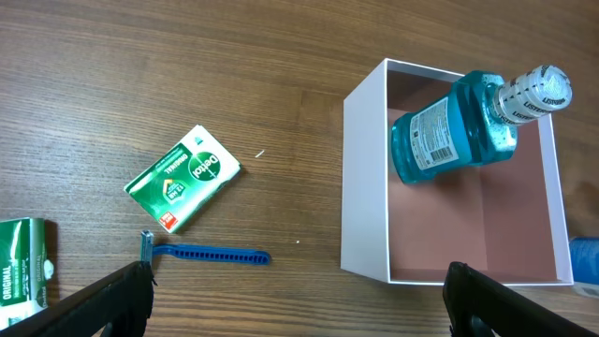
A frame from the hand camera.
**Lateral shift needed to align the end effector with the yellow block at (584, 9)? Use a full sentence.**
I can't find the yellow block in this picture.

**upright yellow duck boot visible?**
no

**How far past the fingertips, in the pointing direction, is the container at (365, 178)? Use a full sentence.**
Along where the gripper points, the separation between its tips and the container at (365, 178) is 176 mm.

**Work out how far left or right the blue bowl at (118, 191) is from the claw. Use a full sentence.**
No blue bowl in view, so I can't say.

